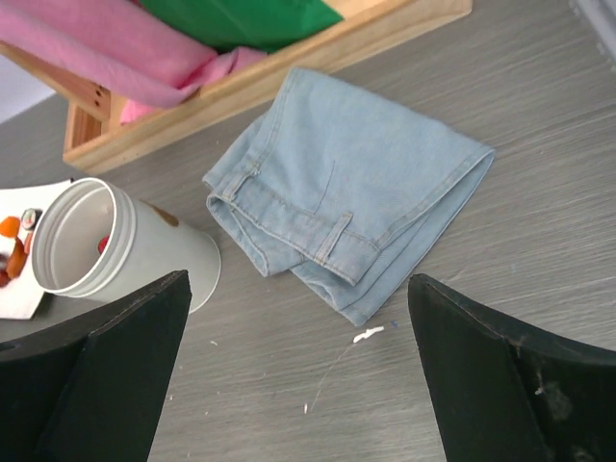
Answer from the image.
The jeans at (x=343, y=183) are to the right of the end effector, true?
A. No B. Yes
B.
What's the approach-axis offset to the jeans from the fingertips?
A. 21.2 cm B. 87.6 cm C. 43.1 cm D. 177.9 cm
A.
